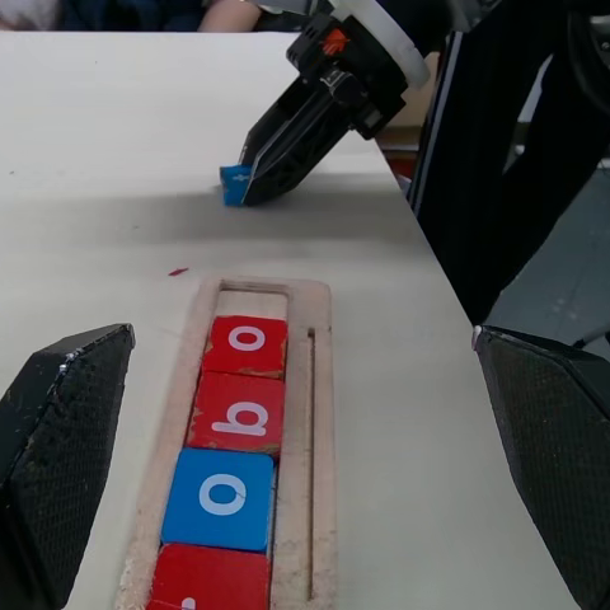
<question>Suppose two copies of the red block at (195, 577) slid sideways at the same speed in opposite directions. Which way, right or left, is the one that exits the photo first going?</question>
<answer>Left.</answer>
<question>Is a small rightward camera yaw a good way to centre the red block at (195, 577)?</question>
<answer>No.</answer>
